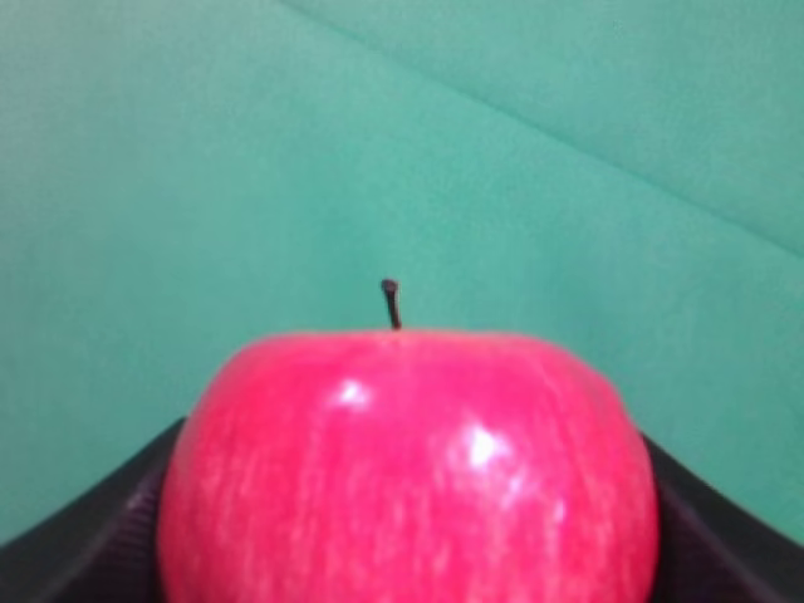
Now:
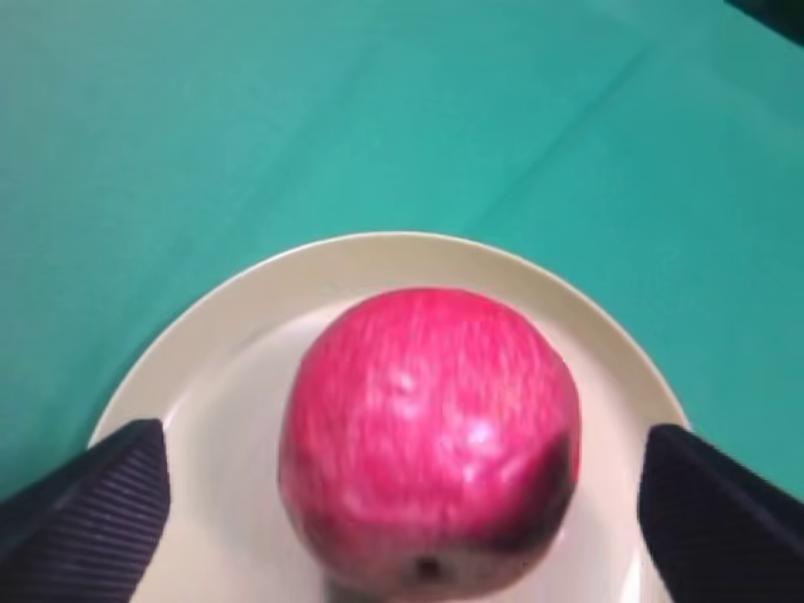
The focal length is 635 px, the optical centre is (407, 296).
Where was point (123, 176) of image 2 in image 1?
out of view
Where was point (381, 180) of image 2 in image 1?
out of view
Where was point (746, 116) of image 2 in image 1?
out of view
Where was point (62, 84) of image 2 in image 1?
out of view
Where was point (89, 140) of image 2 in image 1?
out of view
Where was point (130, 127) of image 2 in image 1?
out of view
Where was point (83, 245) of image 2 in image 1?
out of view
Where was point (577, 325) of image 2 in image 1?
out of view
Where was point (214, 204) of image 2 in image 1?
out of view
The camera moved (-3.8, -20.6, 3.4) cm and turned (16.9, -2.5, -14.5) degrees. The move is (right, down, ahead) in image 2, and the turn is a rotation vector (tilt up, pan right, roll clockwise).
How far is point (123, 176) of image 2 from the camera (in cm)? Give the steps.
Match in image 1: out of view, so can't triangulate
Depth ≈ 26.1 cm
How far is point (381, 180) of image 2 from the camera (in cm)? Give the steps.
Match in image 1: out of view, so can't triangulate
Depth ≈ 26.5 cm
